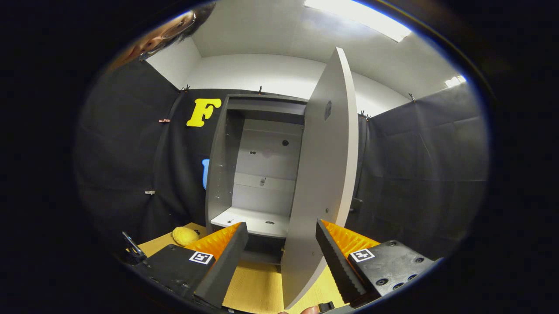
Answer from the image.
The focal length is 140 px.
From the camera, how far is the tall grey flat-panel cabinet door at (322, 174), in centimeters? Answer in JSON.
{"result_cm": 26.8}
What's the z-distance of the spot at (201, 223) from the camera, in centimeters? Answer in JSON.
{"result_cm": 101.0}
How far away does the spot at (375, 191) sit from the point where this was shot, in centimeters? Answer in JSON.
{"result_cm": 101.9}
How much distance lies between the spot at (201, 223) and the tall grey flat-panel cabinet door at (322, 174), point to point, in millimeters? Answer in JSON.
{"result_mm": 1264}
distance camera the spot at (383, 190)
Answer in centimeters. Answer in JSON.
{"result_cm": 93.4}
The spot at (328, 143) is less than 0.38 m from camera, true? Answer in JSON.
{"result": true}
